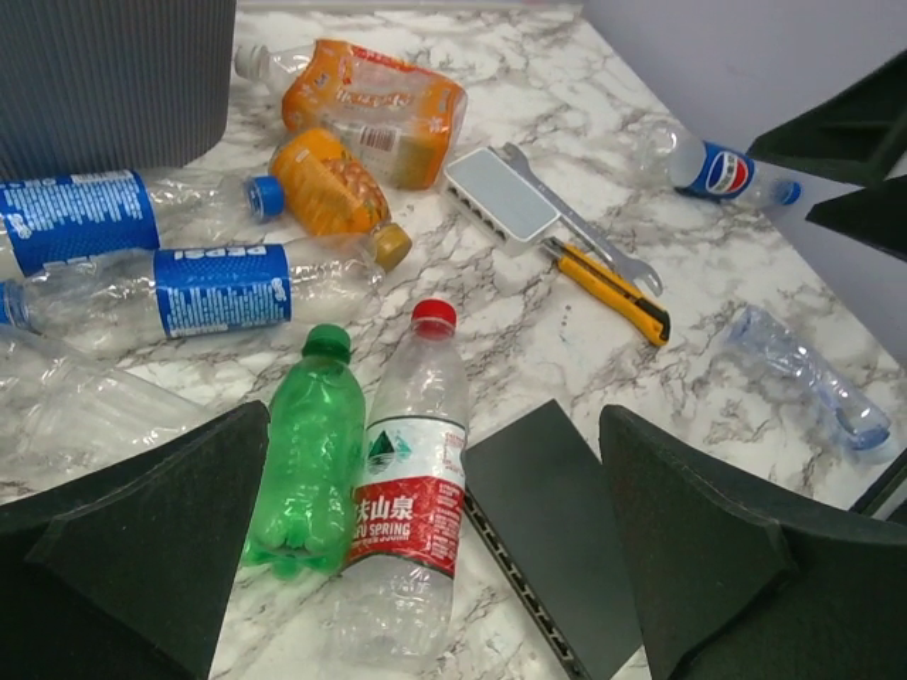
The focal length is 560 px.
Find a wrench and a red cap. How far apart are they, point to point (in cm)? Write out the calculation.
Wrench: pixel (631, 268), depth ≈ 54.3 cm
Red cap: pixel (432, 308), depth ≈ 38.9 cm
Gap across the image ≈ 19.4 cm
Depth gap = 54.3 - 38.9 = 15.4 cm
Total distance = sqrt(gap across the image^2 + depth gap^2) = sqrt(19.4^2 + 15.4^2) = 24.8 cm
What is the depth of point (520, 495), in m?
0.362
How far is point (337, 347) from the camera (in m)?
0.368
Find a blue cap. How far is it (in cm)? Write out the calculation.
Pixel: (262, 190)
Opposite edges: (260, 175), (271, 217)
Size in pixels = sqrt((271 - 260)^2 + (217 - 175)^2) = 43 px
Physical size ≈ 3.0 cm
Depth = focal length * physical size / size in pixels = 560 * 3.0 / 43 = 39.1 cm
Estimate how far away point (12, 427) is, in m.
0.307
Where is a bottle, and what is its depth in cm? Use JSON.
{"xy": [303, 517], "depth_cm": 27.2}
